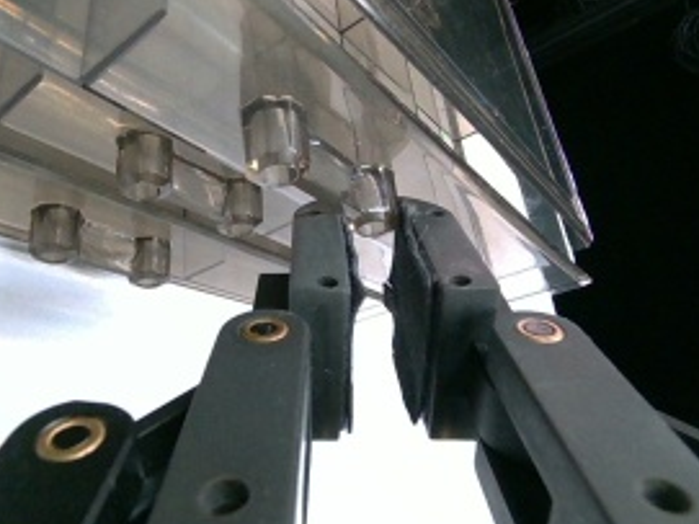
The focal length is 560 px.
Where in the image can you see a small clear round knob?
[375, 197]

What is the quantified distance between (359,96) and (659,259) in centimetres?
124.3

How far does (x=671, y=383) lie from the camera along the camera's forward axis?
1079 millimetres

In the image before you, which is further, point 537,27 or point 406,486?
point 537,27

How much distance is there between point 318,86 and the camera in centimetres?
8.5

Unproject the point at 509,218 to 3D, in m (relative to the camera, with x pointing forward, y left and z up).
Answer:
(0.138, -0.039, 0.011)

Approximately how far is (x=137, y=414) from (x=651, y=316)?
3.878ft

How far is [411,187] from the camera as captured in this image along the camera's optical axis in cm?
11.2

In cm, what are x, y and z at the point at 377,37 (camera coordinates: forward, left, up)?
(8.2, -0.4, 3.3)

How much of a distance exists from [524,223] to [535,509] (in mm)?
89

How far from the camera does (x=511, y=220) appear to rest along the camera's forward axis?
0.457 feet

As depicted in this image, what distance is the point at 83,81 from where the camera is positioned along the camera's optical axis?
0.089 meters

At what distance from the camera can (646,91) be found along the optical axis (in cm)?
129.2

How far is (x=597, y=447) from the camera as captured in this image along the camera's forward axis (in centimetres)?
5.7

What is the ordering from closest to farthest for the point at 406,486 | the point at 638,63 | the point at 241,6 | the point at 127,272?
the point at 241,6 < the point at 127,272 < the point at 406,486 < the point at 638,63

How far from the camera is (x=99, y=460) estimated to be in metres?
0.054

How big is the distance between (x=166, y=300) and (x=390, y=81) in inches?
4.26

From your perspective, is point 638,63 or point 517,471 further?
point 638,63
